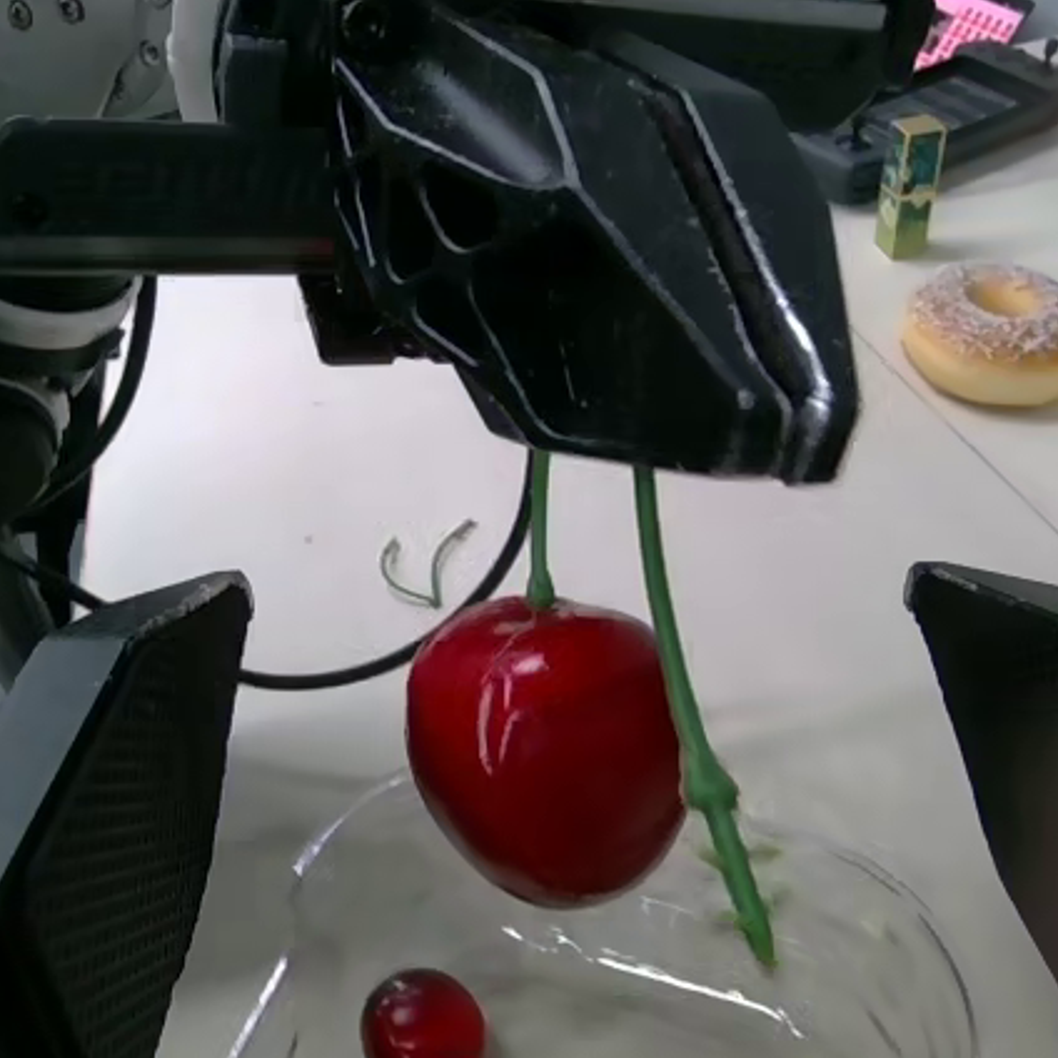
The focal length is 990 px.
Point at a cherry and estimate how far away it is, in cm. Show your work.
Location: (545, 744)
Endpoints: (509, 594), (576, 904)
Size in the image = √((576 − 509)² + (904 − 594)²) = 317 px
True size ≈ 3.1 cm
Depth = focal length × true size / size in the image = 990 × 3.1 / 317 = 9.7 cm
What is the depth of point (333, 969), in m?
0.285
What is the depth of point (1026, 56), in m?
0.630
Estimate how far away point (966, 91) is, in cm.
61.5
